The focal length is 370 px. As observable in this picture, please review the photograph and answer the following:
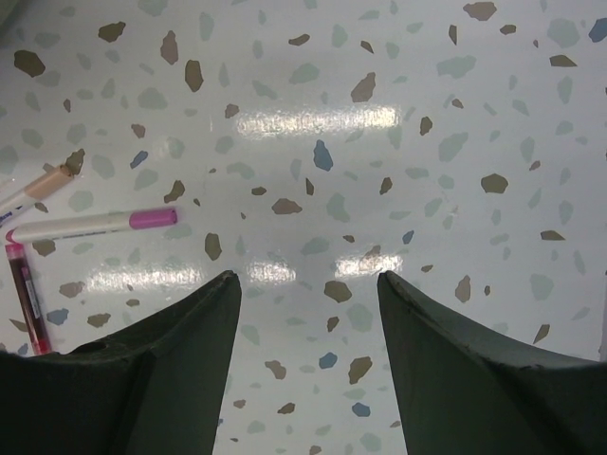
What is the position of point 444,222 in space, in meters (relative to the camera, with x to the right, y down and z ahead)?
(0.097, -0.008, 0.270)

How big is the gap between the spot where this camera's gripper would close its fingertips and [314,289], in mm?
134

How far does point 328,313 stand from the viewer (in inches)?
11.20

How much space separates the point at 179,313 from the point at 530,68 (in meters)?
0.272

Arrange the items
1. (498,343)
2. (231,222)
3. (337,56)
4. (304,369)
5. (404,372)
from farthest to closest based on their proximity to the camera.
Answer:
(304,369)
(231,222)
(337,56)
(404,372)
(498,343)

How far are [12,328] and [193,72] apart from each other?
0.243m

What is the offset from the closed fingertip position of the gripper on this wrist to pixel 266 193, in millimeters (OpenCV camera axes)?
(-30, -46, 118)

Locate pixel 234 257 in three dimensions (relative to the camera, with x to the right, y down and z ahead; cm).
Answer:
(-5.7, 1.8, 27.7)

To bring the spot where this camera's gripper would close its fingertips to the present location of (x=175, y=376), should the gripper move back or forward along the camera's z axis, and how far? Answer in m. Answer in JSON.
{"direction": "back", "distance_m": 0.069}

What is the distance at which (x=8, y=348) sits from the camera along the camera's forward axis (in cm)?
29.3

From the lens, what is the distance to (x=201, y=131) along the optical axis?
260 millimetres

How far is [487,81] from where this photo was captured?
252 millimetres

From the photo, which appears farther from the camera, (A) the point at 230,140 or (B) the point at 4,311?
(B) the point at 4,311

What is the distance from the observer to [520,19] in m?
0.244

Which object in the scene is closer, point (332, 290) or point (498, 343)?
point (498, 343)

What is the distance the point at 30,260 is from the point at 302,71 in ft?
0.803

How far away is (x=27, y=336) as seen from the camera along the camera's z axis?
290mm

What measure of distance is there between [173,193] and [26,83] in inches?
4.86

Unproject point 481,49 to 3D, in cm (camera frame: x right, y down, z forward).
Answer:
(11.4, -12.3, 24.8)

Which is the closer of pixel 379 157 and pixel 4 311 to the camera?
pixel 379 157

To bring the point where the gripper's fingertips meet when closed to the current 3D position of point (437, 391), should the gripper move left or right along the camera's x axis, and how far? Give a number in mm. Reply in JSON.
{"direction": "right", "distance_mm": 29}

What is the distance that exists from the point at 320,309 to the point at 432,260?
0.092 m

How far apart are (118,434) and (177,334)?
0.024 meters

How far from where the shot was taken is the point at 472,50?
24.8cm

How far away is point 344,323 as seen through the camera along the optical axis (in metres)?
0.286

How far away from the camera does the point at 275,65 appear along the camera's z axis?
0.251 m

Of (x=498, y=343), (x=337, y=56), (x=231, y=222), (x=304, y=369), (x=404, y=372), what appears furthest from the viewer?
(x=304, y=369)
